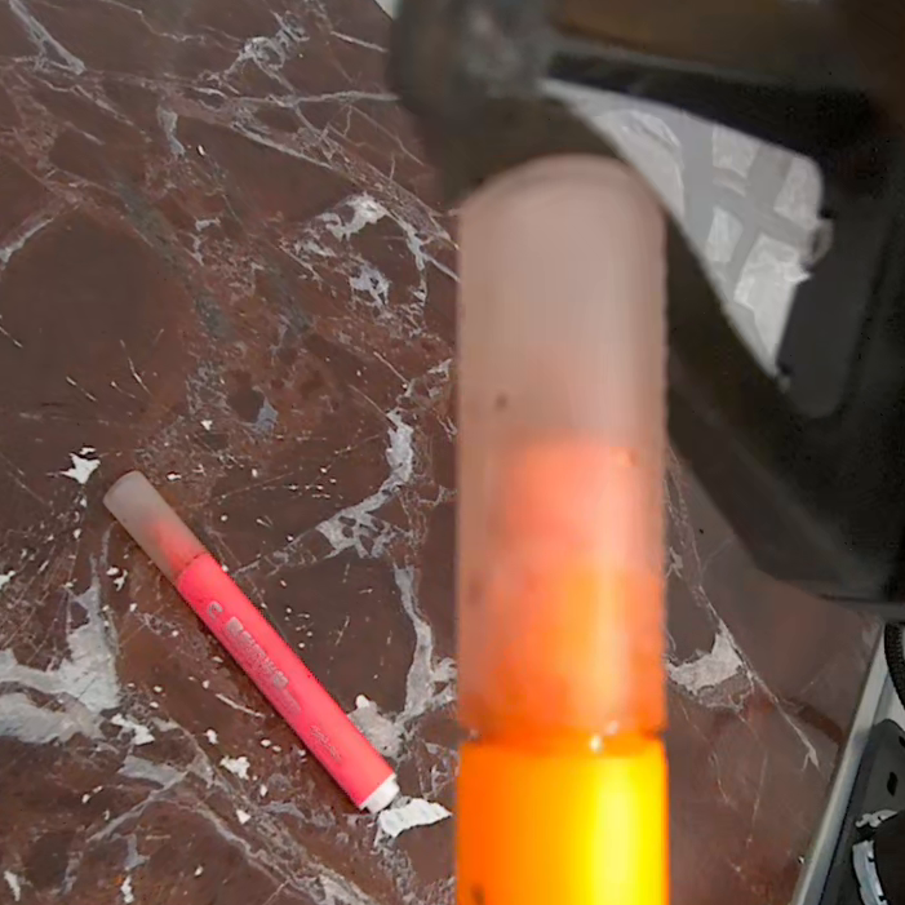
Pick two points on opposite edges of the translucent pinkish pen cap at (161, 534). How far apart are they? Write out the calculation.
True span ≈ 3.5 cm
Endpoints: (116, 481), (187, 564)
Span in the image = √((187 − 116)² + (564 − 481)²) = 109 px
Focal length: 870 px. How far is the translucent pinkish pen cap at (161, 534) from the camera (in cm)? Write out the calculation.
Distance from the camera = focal length × true span / span in the image = 870 × 3.5 / 109 = 27.9 cm
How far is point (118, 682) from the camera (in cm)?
26.7
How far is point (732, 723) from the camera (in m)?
0.43
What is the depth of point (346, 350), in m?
0.40
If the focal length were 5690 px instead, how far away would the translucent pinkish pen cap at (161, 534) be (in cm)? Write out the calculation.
Distance from the camera = focal length × true span / span in the image = 5690 × 3.5 / 109 = 182.7 cm
